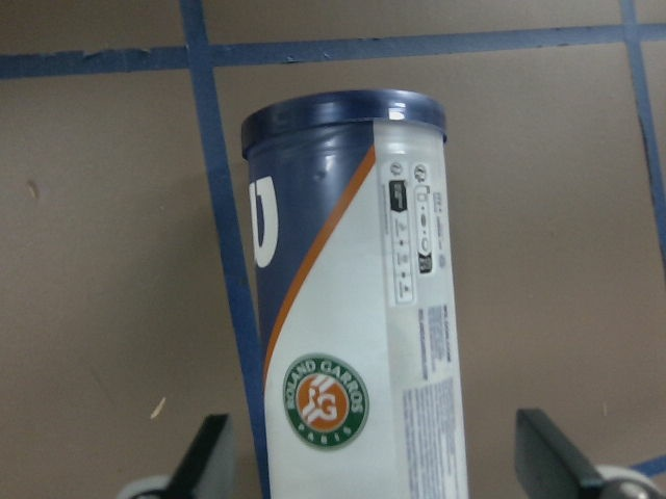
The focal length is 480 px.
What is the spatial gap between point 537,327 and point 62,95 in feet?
0.80

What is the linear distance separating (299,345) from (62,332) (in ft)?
0.35

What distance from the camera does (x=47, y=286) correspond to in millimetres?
193

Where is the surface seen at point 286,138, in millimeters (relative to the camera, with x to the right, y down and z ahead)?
(-15, -35, 152)

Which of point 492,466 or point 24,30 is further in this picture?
point 492,466

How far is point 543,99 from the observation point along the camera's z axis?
0.26m

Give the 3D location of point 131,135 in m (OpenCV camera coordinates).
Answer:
(-0.085, -0.049, 0.204)

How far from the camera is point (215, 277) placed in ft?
0.69

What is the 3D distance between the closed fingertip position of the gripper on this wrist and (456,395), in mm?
32

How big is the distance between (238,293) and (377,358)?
8.5cm

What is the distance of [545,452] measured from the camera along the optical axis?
0.12 metres

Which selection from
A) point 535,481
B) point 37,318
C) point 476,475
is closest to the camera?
point 535,481

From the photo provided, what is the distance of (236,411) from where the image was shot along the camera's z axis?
21.0 centimetres

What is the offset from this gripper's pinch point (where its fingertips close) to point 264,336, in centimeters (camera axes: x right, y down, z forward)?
(-3.6, -2.9, 0.3)

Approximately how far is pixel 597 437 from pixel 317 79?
0.765ft

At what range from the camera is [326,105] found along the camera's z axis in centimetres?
14.8

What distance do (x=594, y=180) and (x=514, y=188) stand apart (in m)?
0.05

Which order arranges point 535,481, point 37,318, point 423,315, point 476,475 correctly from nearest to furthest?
1. point 535,481
2. point 423,315
3. point 37,318
4. point 476,475

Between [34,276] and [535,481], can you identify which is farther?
[34,276]

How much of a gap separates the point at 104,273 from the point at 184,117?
74mm

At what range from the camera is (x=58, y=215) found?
196 mm

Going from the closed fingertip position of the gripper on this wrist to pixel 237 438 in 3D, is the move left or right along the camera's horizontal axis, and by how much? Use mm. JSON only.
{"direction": "left", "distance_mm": 54}

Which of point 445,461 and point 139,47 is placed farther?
point 139,47

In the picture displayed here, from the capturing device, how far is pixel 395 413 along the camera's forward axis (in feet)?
0.49

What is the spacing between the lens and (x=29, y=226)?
0.632 feet

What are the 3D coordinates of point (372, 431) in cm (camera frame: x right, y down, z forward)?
(1.1, 5.5, 14.8)

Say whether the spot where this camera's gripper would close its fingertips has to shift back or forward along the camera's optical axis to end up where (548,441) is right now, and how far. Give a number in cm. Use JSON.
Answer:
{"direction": "back", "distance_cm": 3.6}
